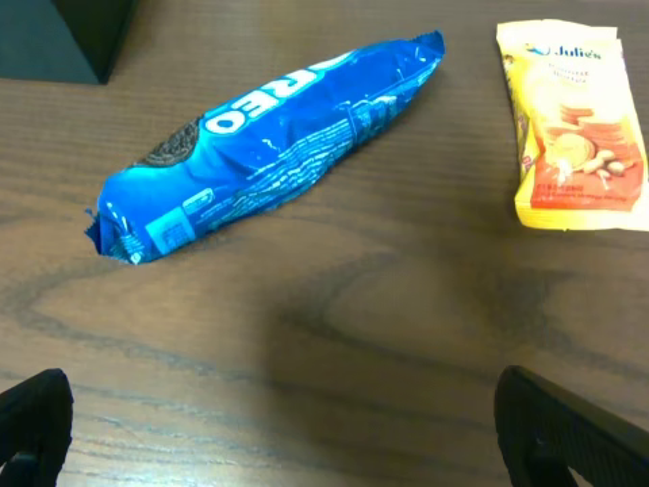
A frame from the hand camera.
Looking at this picture, how long is the blue Oreo pack? Roughly is fine. Answer in a sentence.
Answer: Measured end to end, the blue Oreo pack is approximately 173 mm.
Exceeds 40 mm in width: the blue Oreo pack? (yes/no)
Answer: Yes.
How far off is the blue Oreo pack from whoever took this picture? Roughly is fine. Answer in a sentence.
Answer: In camera coordinates, the blue Oreo pack has a depth of 193 mm.
